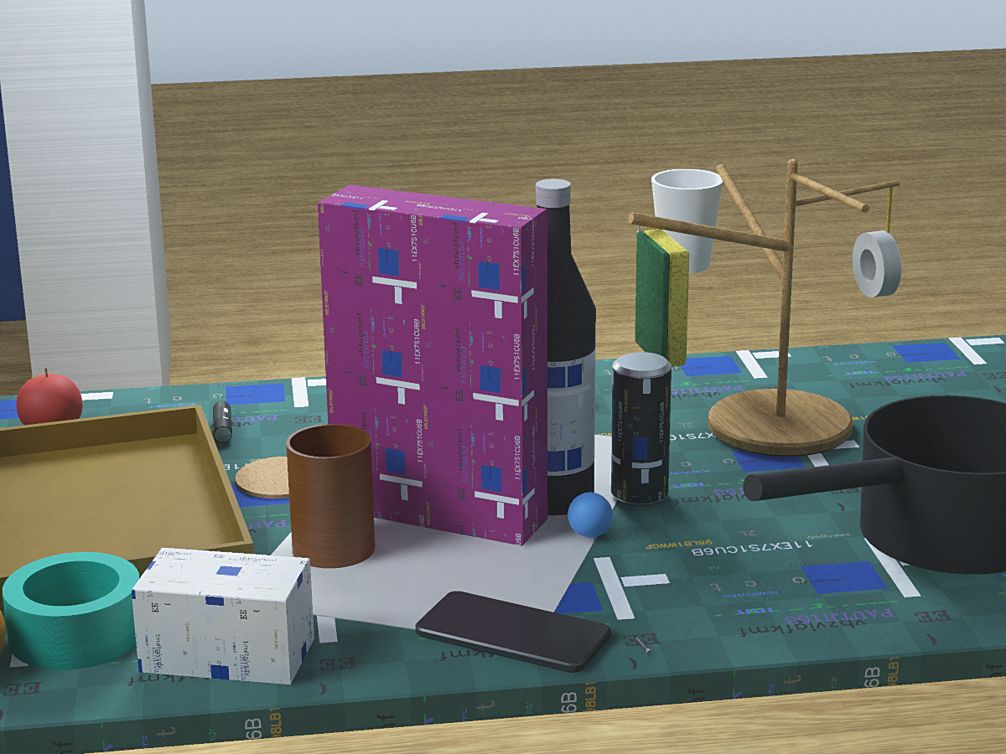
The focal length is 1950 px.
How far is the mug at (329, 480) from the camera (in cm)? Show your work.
Actual span ≈ 12.6 cm
Edges: (327, 424), (333, 567)
Span in pixels = √((333 − 327)² + (567 − 424)²) = 143 px
Distance = focal length × actual span / span in pixels = 1950 × 12.6 / 143 = 171.8 cm
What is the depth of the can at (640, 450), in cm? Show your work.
Actual span ≈ 14.1 cm
Edges: (640, 505), (642, 352)
Span in pixels = √((642 − 640)² + (505 − 352)²) = 153 px
Distance = focal length × actual span / span in pixels = 1950 × 14.1 / 153 = 179.7 cm
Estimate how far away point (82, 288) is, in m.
3.42
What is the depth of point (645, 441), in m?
1.75
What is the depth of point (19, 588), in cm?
155.0
